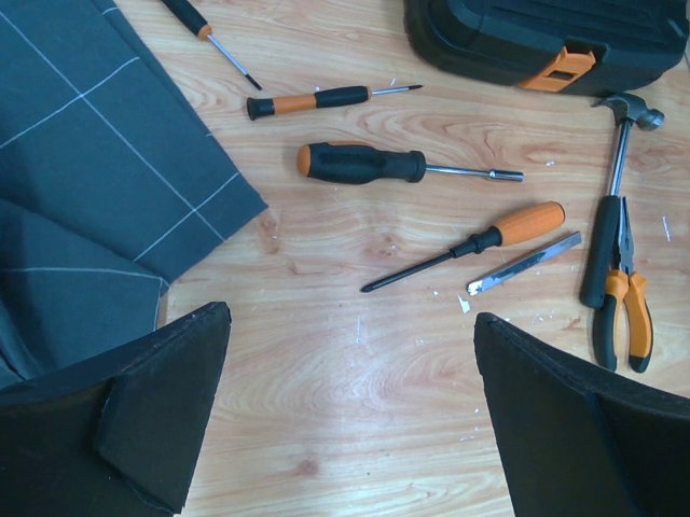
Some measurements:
From the camera, how far is the surface at x=249, y=121? Roughly is fine. Spell it out.
Twelve inches

Check which of the surface at x=457, y=27 and the surface at x=417, y=198 is farther from the camera.
The surface at x=417, y=198

Is the separation between the surface at x=422, y=173 and the camera under 6.8 inches?
No

